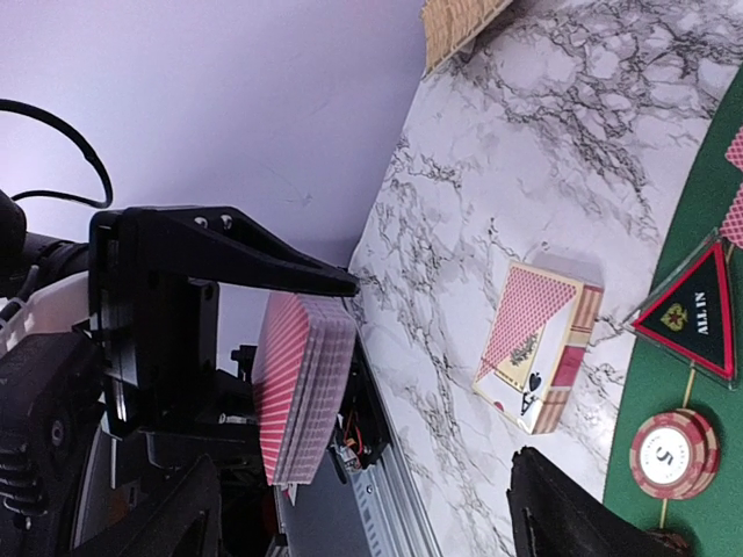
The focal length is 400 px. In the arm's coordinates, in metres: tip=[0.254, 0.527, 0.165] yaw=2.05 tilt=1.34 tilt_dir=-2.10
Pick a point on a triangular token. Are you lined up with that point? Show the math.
Triangular token: pixel (690, 319)
Where the gripper would land if lowered straight down: (366, 478)
Gap right in the picture ≈ 0.039 m
Gap up in the picture ≈ 0.049 m
Picture right, in the arm's axes = (cos(yaw), sin(yaw)) = (cos(2.05), sin(2.05)) = (-0.461, 0.887)
Picture up, in the arm's axes = (-sin(yaw), cos(yaw)) = (-0.887, -0.461)
Move = gap right * picture right + gap up * picture up = 0.039 * (-0.461, 0.887) + 0.049 * (-0.887, -0.461) = (-0.061, 0.012) m
New position = tip + move = (0.254, 0.527) + (-0.061, 0.012) = (0.193, 0.539) m
Length of the move = sqrt((-0.061)^2 + 0.012^2) = 0.062 m
Lined up (within 0.02 m)? 0.062 >= 0.02, so no
